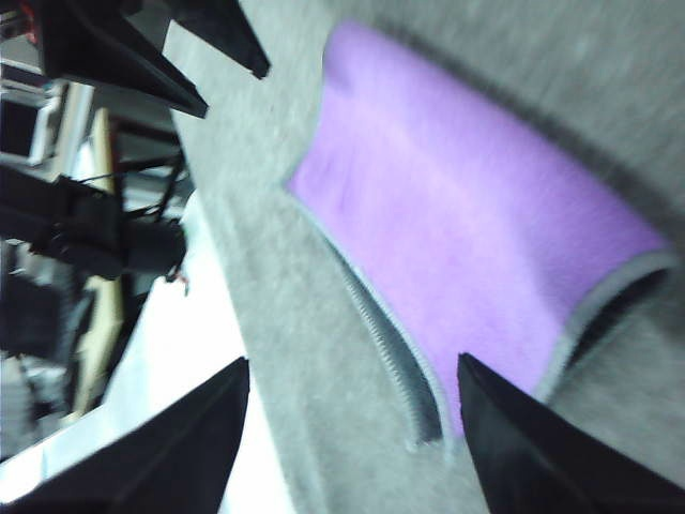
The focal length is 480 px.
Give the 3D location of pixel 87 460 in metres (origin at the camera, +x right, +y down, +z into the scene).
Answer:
(-0.042, 0.032, 0.077)

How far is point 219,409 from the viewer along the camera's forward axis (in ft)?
0.329

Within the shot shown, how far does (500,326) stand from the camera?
193 mm

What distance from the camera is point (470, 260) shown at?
0.211m

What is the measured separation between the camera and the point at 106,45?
22.3 cm

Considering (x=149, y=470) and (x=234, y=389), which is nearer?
(x=149, y=470)

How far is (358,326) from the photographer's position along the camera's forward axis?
28.0cm

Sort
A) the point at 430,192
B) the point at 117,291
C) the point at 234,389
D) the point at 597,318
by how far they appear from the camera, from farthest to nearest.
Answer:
1. the point at 117,291
2. the point at 430,192
3. the point at 597,318
4. the point at 234,389

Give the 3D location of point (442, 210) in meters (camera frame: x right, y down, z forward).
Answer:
(0.043, -0.021, 0.227)

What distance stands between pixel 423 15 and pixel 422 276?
144 mm

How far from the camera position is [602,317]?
0.166m

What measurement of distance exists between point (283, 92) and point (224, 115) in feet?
0.443

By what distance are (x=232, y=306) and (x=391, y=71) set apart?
0.262 meters

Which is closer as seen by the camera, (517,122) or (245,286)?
(517,122)

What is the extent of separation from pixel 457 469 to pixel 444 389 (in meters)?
0.036

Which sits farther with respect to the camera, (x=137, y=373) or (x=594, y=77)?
(x=137, y=373)

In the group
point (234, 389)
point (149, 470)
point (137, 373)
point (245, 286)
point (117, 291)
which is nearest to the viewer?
point (149, 470)

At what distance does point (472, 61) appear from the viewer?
0.761ft

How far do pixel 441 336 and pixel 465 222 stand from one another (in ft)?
0.173

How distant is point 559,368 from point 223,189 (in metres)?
0.392

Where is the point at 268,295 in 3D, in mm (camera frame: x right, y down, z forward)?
(-65, 31, 374)

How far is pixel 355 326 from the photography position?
0.281m

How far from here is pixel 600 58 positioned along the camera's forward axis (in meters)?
0.179
